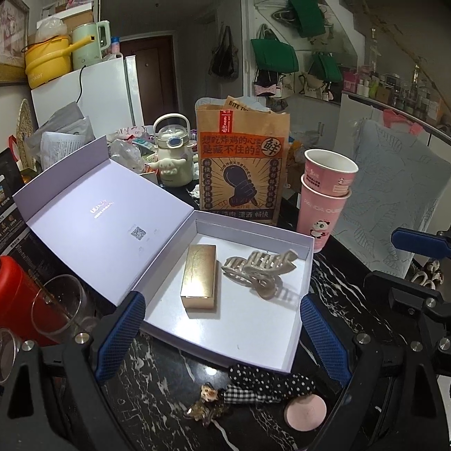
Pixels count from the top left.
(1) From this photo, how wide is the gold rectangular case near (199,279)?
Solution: The estimated width of the gold rectangular case near (199,279) is 4.8cm.
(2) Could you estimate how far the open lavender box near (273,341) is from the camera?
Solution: The distance from the camera to the open lavender box near (273,341) is 25.8cm.
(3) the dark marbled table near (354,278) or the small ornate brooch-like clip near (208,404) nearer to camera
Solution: Of the dark marbled table near (354,278) and the small ornate brooch-like clip near (208,404), the shallower in depth is the small ornate brooch-like clip.
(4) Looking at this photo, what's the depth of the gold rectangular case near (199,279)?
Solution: The depth of the gold rectangular case near (199,279) is 29.4cm.
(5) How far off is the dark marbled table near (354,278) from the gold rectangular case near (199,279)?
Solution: The vector from the gold rectangular case near (199,279) to the dark marbled table near (354,278) has a length of 27.4cm.
